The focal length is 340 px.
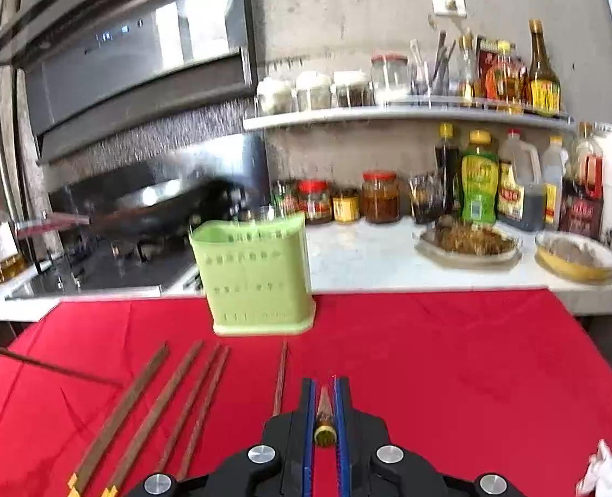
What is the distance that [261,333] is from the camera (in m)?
0.429

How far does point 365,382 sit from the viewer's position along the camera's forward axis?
32.1 centimetres

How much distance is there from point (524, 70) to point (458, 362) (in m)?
0.742

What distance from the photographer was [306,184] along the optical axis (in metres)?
0.855

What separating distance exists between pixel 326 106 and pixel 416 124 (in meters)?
0.239

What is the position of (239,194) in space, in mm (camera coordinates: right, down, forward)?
(-191, -157, 945)

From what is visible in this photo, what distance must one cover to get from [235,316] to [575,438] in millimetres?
423

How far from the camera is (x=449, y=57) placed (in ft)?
2.094

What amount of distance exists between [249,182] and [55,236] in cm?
91.9

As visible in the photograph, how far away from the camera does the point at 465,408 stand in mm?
264

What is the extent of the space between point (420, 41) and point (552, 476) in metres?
0.910

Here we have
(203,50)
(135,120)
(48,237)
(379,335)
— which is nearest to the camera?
(379,335)

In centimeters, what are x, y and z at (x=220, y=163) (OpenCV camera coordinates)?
(-24.4, -24.7, 92.1)

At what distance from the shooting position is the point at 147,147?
0.936 metres

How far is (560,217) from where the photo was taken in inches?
24.74

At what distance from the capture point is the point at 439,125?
783 mm

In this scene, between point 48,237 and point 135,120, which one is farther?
point 48,237

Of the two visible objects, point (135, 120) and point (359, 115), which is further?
point (135, 120)

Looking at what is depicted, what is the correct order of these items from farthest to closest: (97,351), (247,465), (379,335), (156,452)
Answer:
(97,351)
(379,335)
(156,452)
(247,465)

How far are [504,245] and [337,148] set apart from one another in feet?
1.592

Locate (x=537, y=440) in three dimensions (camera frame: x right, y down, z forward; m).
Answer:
(0.206, 0.161, 0.208)

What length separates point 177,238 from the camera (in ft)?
2.617

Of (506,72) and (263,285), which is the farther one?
(506,72)
